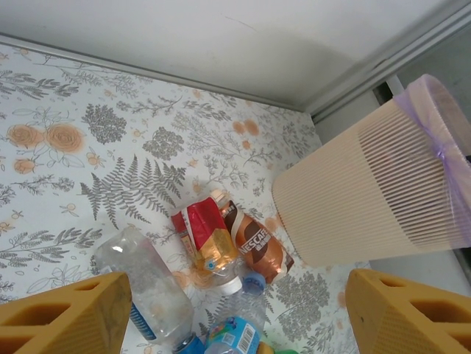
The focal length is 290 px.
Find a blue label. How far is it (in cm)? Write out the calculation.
Location: (236, 332)
Endpoints: (211, 330), (259, 339)
Size in the image = √((259 − 211)² + (339 − 330)²) = 49 px
Real size ≈ 5.7 cm
Depth = focal length × real size ÷ size in the image = 290 × 5.7 ÷ 49 = 33.7 cm
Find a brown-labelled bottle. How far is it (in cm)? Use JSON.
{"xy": [262, 251], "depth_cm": 41.7}
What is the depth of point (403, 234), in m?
0.401
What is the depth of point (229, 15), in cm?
49.2
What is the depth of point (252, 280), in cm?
42.4
